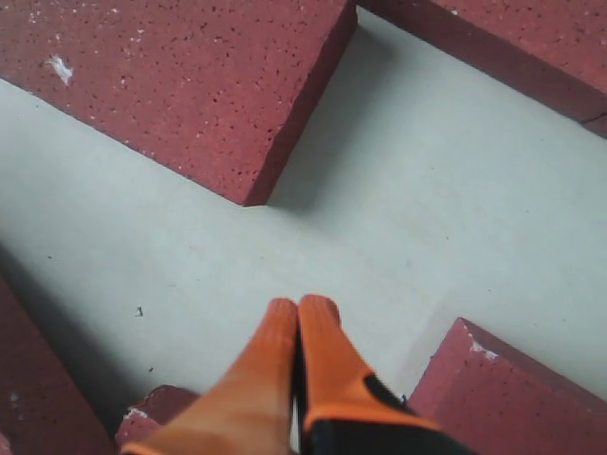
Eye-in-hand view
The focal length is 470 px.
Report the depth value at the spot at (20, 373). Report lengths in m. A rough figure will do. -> 0.24m
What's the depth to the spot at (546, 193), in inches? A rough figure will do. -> 10in
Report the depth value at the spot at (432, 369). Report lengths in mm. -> 250mm
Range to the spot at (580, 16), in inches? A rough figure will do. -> 8in
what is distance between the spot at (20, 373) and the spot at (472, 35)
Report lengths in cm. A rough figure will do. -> 28cm
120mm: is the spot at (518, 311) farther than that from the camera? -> yep
